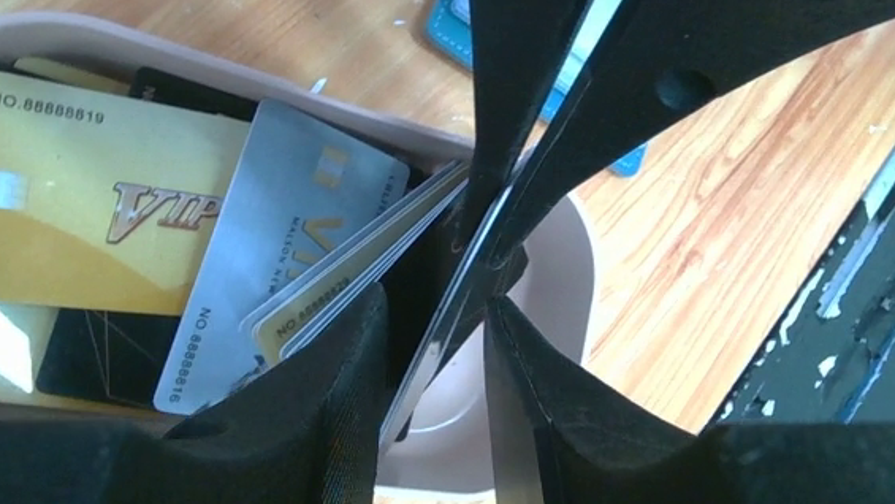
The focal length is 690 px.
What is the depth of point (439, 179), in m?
0.20
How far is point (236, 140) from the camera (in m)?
0.19
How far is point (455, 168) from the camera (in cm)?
20.3
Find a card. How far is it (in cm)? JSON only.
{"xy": [87, 173], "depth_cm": 16.9}
